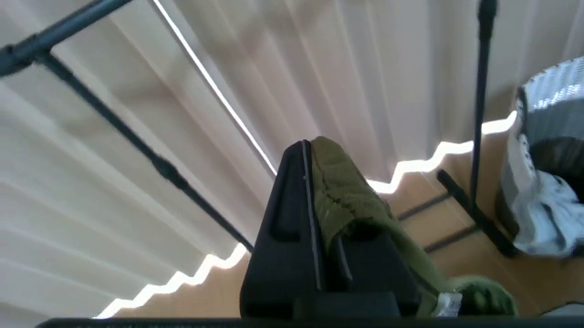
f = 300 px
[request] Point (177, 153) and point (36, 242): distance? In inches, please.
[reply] about 24.9 inches
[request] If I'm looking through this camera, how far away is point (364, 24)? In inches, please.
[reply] about 31.5 inches
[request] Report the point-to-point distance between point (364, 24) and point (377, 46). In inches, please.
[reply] about 3.3 inches
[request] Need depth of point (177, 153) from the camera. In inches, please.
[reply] about 35.6 inches
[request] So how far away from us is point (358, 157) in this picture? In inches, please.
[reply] about 44.6 inches
